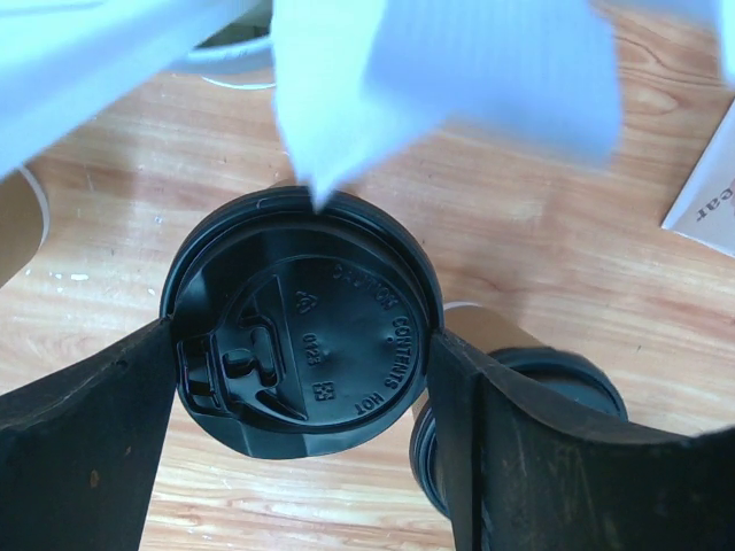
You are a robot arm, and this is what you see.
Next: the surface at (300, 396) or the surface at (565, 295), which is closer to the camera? the surface at (300, 396)
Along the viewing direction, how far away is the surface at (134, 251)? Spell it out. twenty-five centimetres
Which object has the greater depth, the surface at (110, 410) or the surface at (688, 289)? the surface at (688, 289)
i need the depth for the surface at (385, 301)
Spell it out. fourteen centimetres
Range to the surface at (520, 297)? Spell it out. twenty-nine centimetres
